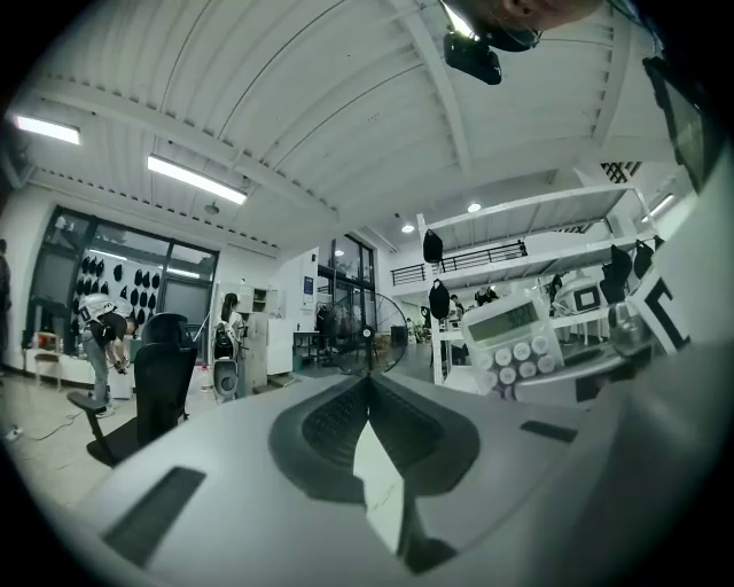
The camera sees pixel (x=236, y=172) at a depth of 1.5 meters.
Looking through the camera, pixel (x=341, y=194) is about 2.2 meters away.
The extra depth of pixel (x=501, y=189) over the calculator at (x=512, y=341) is 4.0 meters.
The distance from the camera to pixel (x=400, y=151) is 1.6 meters.
